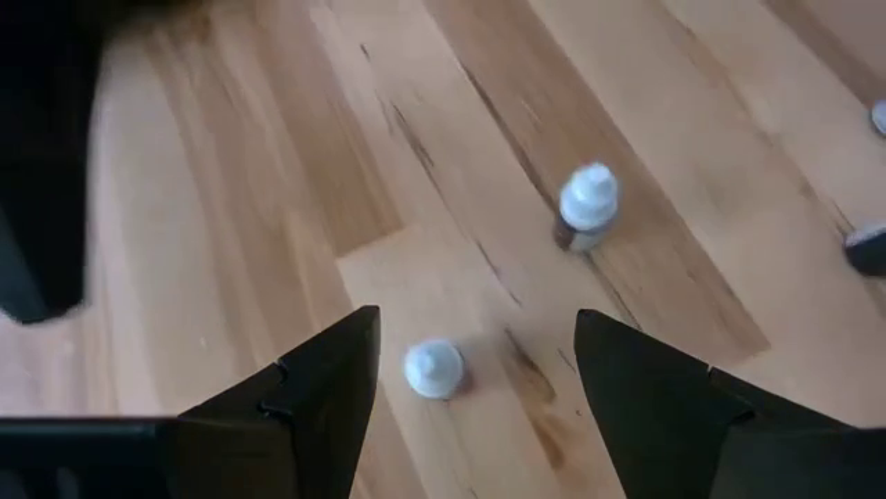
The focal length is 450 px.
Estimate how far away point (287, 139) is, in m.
0.210
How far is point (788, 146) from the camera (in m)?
0.176
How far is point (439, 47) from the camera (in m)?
0.214
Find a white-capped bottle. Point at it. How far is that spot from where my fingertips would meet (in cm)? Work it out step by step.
Where the fingertips would meet: pixel (488, 332), depth ≈ 11.0 cm
White-capped bottle: pixel (435, 368), depth ≈ 12.7 cm
Forward = object depth - fingertip depth = 12.7 - 11.0 = 1.7 cm
Right of the fingertips ≈ -1.3 cm
Down from the fingertips ≈ 1.3 cm
Distance = √(forward² + right² + down²) = √(1.7² + (-1.3)² + 1.3²) = 2.5 cm
